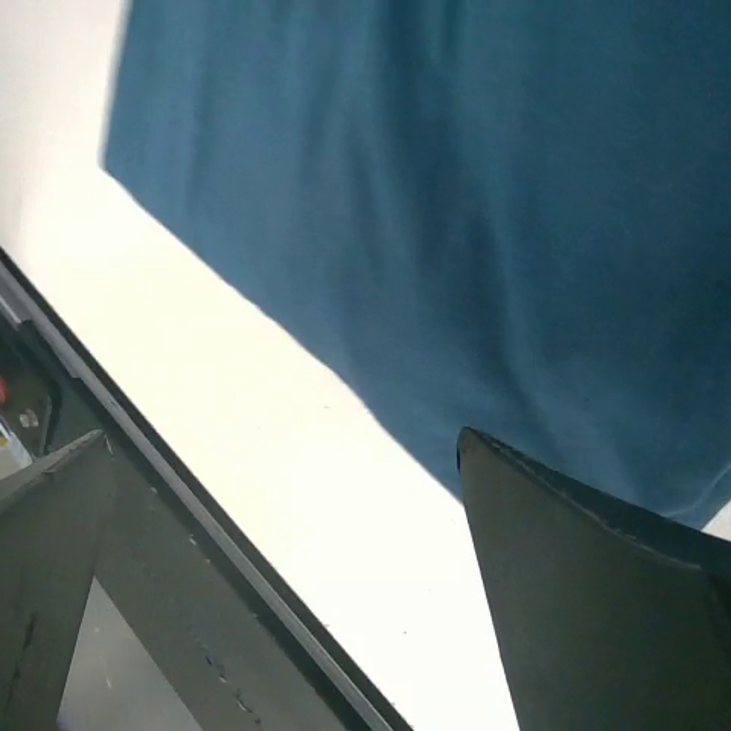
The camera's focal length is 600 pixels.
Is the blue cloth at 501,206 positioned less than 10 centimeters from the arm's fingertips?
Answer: yes
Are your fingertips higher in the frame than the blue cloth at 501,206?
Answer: no
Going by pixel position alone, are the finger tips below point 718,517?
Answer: no
